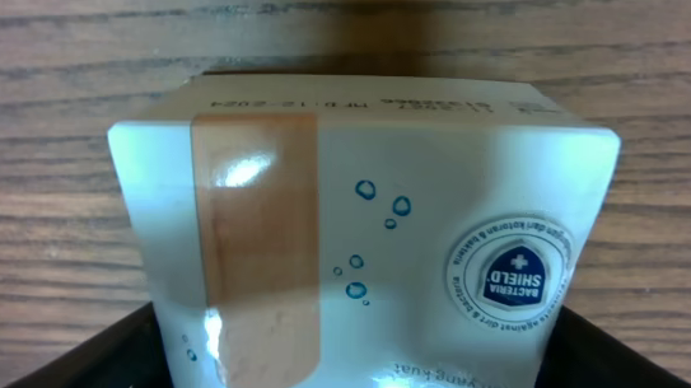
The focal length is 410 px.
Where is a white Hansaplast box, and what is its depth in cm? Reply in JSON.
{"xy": [365, 207], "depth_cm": 6.2}
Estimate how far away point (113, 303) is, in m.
0.117
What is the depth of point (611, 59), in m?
0.094
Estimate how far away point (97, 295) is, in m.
0.115
